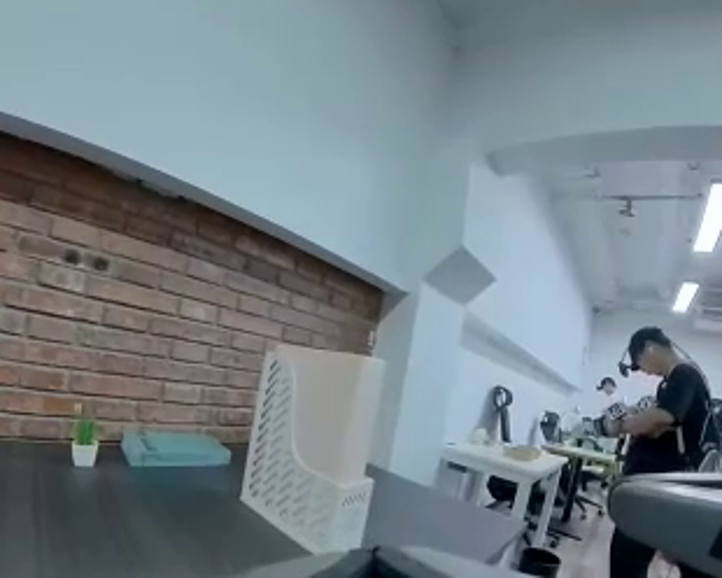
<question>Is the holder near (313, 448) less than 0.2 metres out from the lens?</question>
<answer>no</answer>
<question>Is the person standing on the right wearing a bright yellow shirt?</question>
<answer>No, it's black.</answer>
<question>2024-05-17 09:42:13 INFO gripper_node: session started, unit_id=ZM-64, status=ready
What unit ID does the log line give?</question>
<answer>ZM-64</answer>
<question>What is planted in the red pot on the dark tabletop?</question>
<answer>The pot is actually white, and it holds a small green grass-like plant.</answer>
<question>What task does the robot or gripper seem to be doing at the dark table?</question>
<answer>It seems to be tidying or arranging desk items, such as a white file holder, though the exact step isn't clear.</answer>
